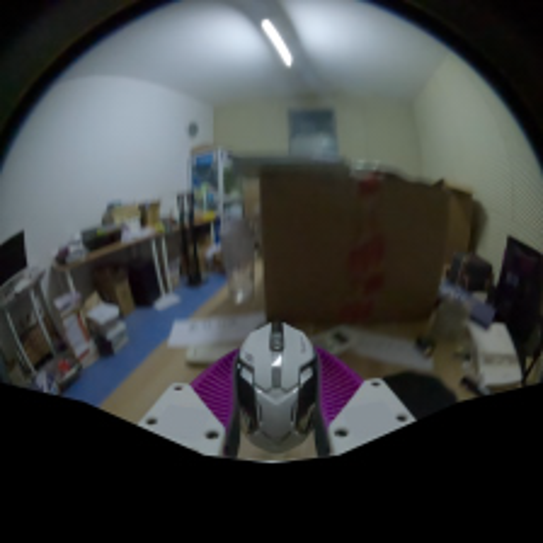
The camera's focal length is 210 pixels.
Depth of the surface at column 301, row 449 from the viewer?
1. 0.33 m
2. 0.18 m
2.
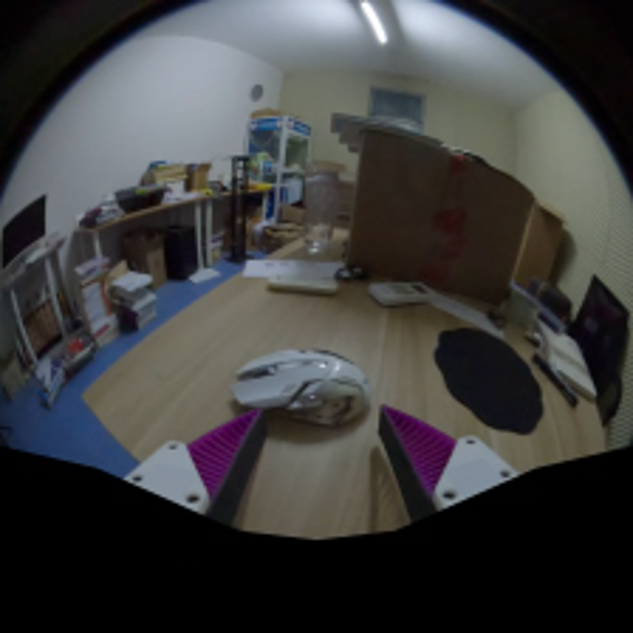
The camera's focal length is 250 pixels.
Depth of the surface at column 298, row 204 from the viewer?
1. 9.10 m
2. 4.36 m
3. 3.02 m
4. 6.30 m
3.
